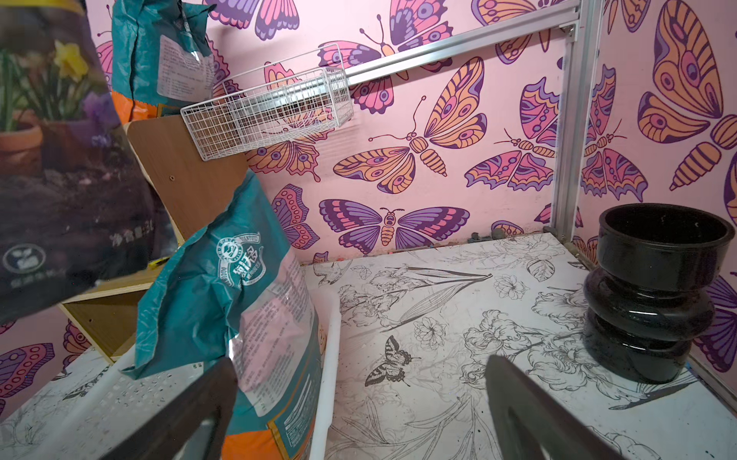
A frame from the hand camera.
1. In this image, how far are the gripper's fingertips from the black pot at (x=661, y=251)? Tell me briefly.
The black pot at (x=661, y=251) is located 32.3 centimeters from the end effector's fingertips.
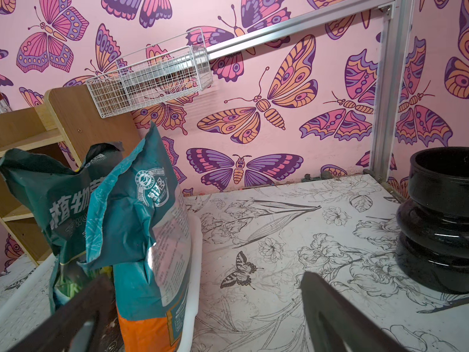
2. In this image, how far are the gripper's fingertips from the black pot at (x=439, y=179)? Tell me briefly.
The black pot at (x=439, y=179) is located 32.7 centimeters from the end effector's fingertips.
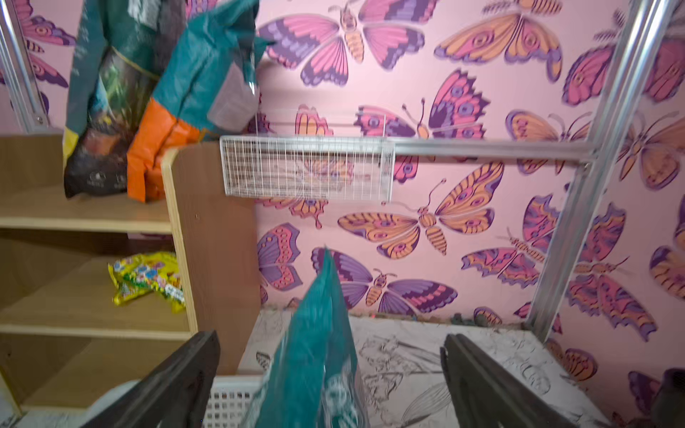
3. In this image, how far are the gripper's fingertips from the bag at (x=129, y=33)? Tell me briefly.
The bag at (x=129, y=33) is located 38.4 centimeters from the end effector's fingertips.
